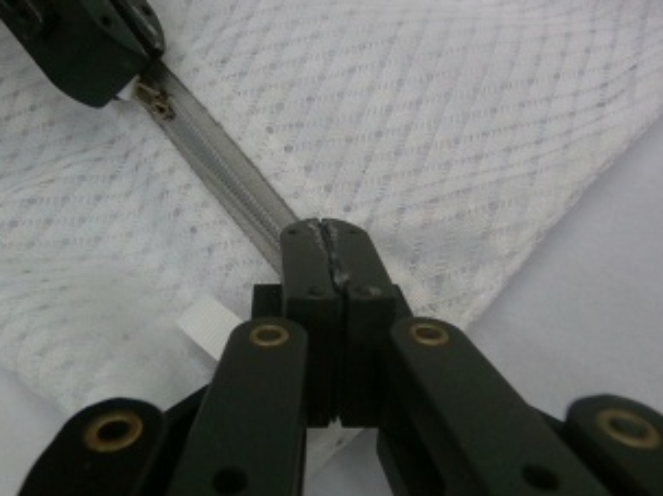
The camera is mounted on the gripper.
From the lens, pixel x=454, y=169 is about 124 millimetres away.
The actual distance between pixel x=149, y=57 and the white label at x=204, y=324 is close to 73 millimetres.
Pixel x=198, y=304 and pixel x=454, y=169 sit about 73 millimetres from each other.
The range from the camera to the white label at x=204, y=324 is 89 millimetres.
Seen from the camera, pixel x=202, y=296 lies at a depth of 98 millimetres.
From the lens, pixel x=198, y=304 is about 91 millimetres away.
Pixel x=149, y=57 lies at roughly 118 millimetres from the camera.
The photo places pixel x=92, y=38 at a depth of 104 millimetres.
